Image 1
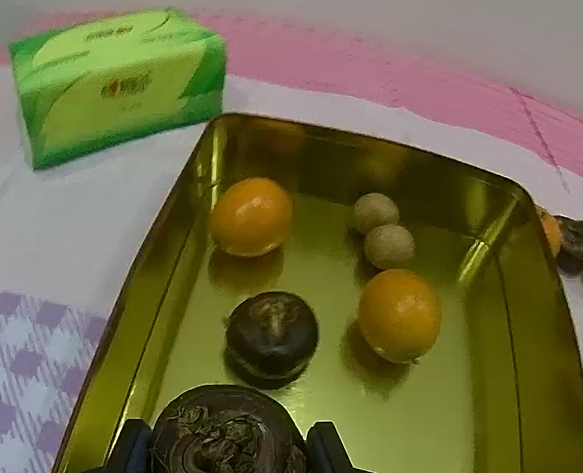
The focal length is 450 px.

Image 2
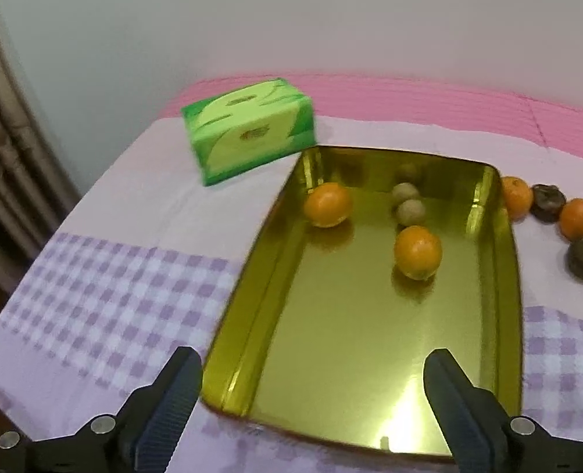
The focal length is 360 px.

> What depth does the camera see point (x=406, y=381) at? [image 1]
7.4 inches
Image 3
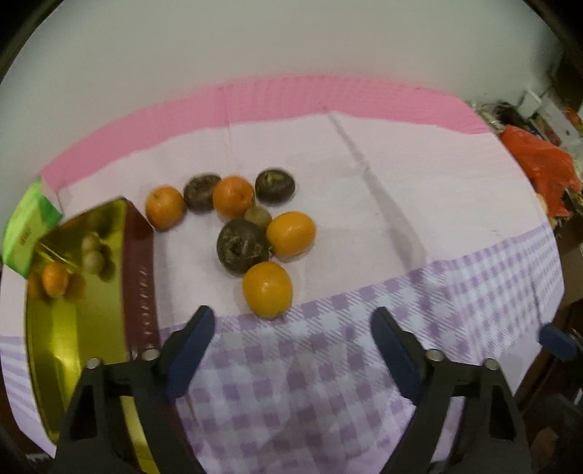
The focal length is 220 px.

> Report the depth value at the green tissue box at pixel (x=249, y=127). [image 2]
13.8 inches
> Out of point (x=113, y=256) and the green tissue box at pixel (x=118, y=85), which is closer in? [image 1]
Point (x=113, y=256)
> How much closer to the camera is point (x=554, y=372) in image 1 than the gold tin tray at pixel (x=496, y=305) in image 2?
2.4 inches
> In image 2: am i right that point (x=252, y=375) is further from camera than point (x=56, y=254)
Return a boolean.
False
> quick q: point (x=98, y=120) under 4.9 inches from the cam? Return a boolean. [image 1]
False
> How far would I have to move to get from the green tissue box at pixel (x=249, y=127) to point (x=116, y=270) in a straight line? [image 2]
7.6 inches
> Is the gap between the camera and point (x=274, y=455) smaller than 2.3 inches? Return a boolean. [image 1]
False
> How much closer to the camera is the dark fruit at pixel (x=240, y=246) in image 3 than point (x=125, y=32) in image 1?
3.6 inches
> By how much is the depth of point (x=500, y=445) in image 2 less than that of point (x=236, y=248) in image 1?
5.8 inches
